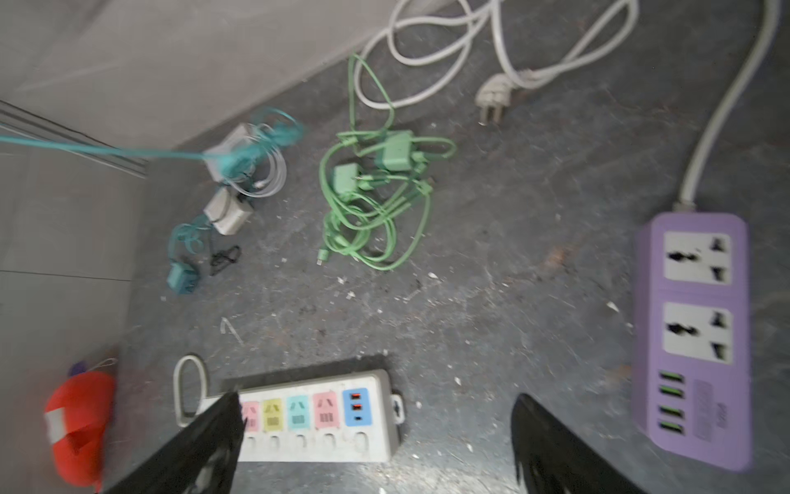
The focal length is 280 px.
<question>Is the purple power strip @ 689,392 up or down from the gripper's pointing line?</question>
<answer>Go down.</answer>
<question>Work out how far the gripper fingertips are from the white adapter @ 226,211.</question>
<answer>45.0 centimetres, roughly.</answer>
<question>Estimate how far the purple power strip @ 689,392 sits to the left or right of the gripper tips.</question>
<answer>21.5 centimetres right, roughly.</answer>
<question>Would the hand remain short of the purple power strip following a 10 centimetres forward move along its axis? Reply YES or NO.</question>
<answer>NO</answer>
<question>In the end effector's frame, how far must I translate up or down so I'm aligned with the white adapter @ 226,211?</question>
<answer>It's 6.8 centimetres down in the gripper's frame.</answer>
